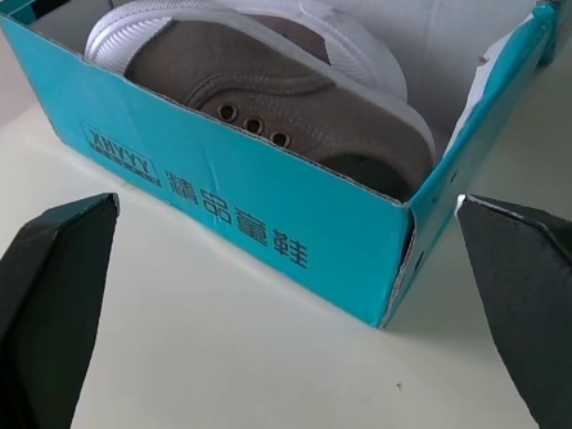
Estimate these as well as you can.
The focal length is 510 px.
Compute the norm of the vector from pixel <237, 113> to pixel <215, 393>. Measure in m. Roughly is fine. It's about 0.11 meters.
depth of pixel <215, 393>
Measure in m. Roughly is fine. About 0.20 meters.
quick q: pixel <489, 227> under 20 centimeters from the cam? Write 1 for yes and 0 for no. 1
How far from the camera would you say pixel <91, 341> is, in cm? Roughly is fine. I'd estimate 8 centimeters.
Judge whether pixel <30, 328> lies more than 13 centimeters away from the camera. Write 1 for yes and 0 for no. 0
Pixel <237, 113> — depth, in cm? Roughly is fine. Roughly 21 centimeters.
